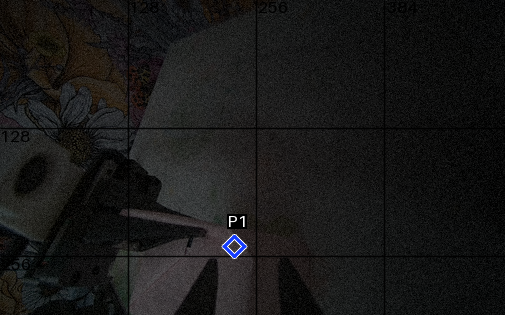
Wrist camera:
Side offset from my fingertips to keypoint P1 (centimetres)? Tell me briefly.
Roughly 0.8 cm to the left.
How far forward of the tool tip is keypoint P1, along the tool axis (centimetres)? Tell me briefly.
Roughly 3.1 cm ahead of the tips.
